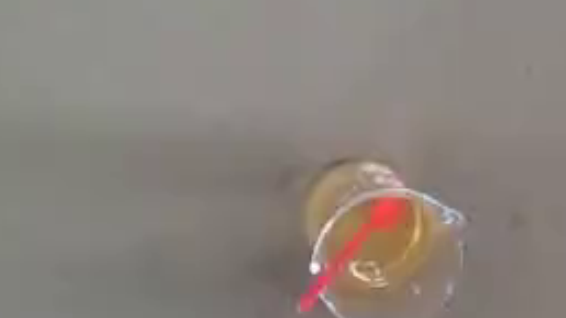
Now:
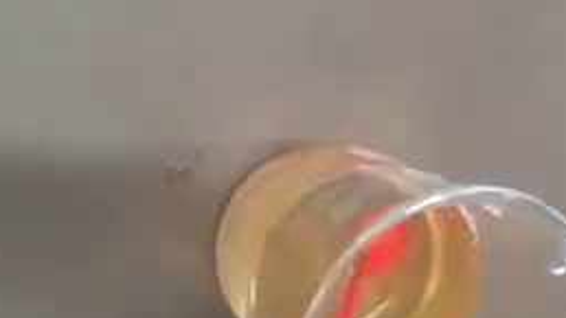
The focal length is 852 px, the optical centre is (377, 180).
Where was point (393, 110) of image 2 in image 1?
[394, 141]
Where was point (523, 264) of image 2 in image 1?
[437, 220]
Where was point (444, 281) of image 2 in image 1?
[421, 230]
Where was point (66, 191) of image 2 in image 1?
[233, 195]
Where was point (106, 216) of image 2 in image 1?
[252, 206]
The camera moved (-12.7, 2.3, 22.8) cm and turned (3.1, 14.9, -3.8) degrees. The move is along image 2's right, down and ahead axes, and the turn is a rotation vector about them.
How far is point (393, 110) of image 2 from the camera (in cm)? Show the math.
In image 1: (394, 141)
Lens distortion: small
Corrected for the turn = (394, 141) rotated by (-3.1, -14.9, 3.8) degrees = (170, 181)
Parallax in x = 170 - 393 = -223 px
Pixels from centre = 170 - 377 = -207 px
Depth = (focal length · move right - pixels from centre · move ahead) / parallax = (852 · (-12.7) - (-207) · 22.8) / (-223) = (-10820.4 - (-4719.6)) / (-223) = -6100.8 / (-223) = 27.4 cm
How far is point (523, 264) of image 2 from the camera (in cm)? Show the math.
In image 1: (437, 220)
Lens distortion: small
Corrected for the turn = (437, 220) rotated by (-3.1, -14.9, 3.8) degrees = (209, 264)
Parallax in x = 209 - 523 = -314 px
Pixels from centre = 209 - 377 = -168 px
Depth = (focal length · move right - pixels from centre · move ahead) / parallax = (852 · (-12.7) - (-168) · 22.8) / (-314) = (-10820.4 - (-3830.4)) / (-314) = -6990 / (-314) = 22.3 cm
